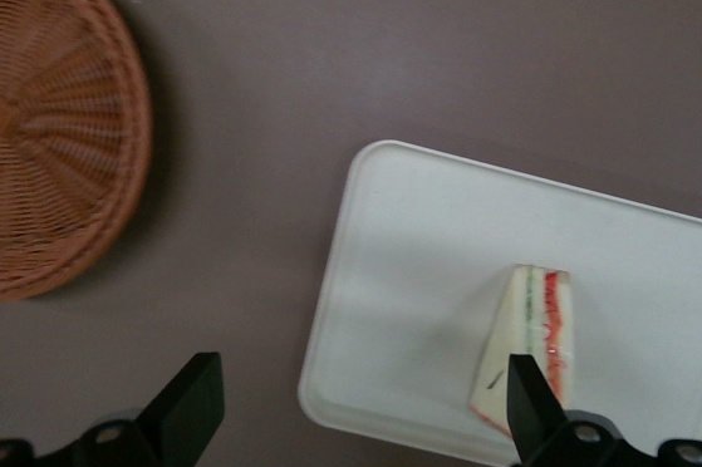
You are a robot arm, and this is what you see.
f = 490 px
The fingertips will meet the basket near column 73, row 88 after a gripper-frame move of 26.2 centimeters to the left, 10.8 centimeters up and 26.1 centimeters forward.
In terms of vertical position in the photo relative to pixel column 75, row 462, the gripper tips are further up.
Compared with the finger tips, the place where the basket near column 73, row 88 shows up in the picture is higher.
